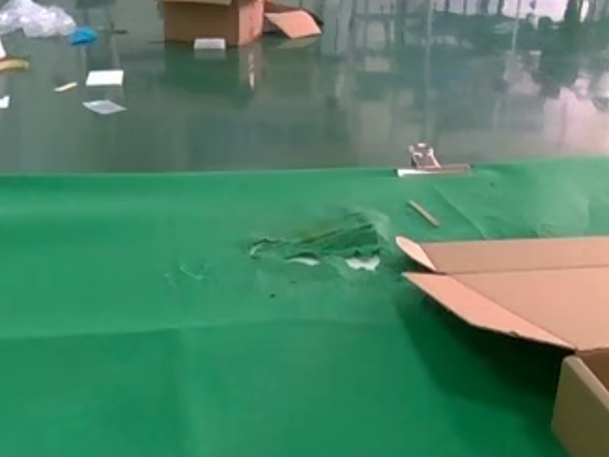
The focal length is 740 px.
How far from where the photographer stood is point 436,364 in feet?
1.665

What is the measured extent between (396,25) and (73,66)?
6.357 ft

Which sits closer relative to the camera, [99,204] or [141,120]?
[99,204]

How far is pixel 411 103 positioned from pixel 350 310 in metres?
2.843

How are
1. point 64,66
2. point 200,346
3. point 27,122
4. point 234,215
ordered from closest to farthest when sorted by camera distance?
point 200,346 < point 234,215 < point 27,122 < point 64,66

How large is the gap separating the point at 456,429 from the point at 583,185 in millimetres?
466

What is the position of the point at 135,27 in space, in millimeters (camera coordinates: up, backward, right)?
(1171, -4150, -976)

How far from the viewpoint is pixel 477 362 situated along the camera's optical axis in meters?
0.513

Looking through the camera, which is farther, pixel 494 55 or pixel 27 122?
pixel 494 55

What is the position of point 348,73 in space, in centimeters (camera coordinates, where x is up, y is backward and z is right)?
(75.3, -363.3, 20.4)

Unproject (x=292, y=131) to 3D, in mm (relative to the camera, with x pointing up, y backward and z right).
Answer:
(387, -2950, -54)

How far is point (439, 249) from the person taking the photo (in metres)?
0.642

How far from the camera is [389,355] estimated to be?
515 mm

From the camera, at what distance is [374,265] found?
629mm

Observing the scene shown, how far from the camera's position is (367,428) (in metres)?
0.447

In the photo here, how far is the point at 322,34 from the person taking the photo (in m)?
4.191

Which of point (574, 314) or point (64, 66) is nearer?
point (574, 314)

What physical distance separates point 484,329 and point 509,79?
3.347 m

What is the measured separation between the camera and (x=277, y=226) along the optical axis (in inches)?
27.06

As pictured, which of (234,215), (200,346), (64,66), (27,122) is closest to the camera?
(200,346)

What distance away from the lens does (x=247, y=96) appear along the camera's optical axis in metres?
3.292

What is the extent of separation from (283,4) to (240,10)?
2.442 feet

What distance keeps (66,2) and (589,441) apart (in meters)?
4.803
